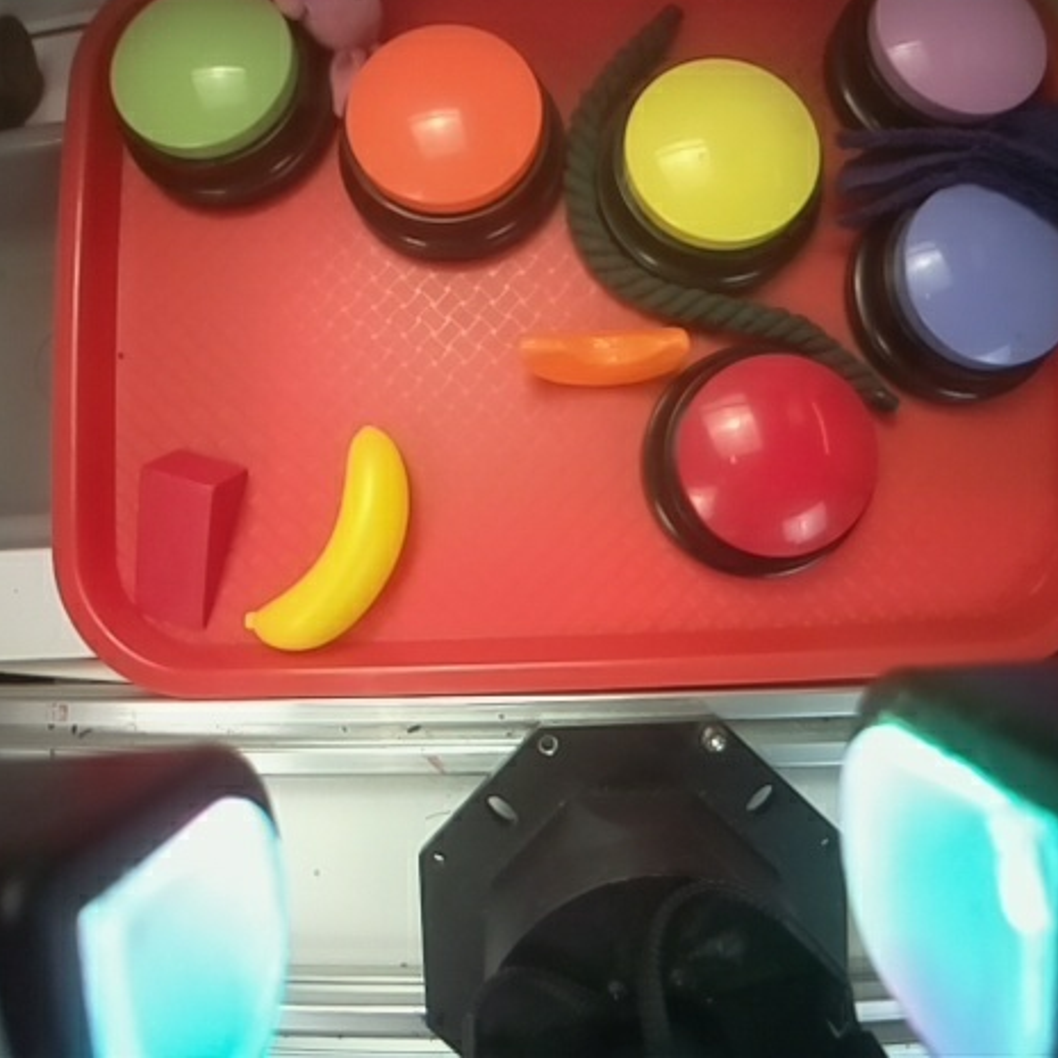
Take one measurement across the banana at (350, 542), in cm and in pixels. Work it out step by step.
Real size ≈ 8.3 cm
Edge pixels: (286, 650), (402, 457)
Size in the image = √((402 - 286)² + (650 - 457)²) = 225 px
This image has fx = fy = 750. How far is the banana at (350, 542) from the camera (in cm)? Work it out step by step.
Distance from the camera = focal length · real size / size in the image = 750 · 8.3 / 225 = 27.7 cm
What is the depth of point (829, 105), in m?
0.309
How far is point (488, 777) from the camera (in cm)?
27.5
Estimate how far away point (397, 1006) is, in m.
0.285
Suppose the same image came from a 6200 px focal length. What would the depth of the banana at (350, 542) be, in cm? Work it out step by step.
Distance from the camera = focal length · real size / size in the image = 6200 · 8.3 / 225 = 228.7 cm
